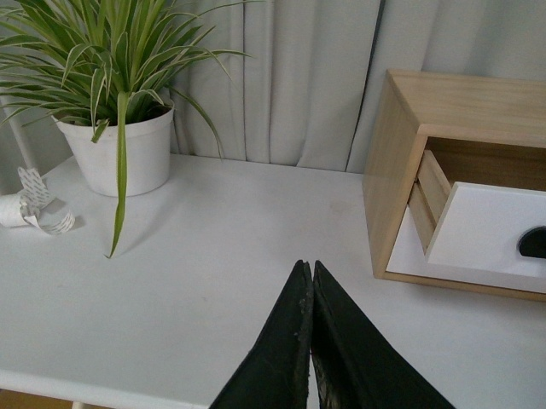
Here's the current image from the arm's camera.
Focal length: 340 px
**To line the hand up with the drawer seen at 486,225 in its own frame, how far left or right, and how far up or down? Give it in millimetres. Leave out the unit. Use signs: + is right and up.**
(+160, -75)

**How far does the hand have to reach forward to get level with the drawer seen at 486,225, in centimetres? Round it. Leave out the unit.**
15

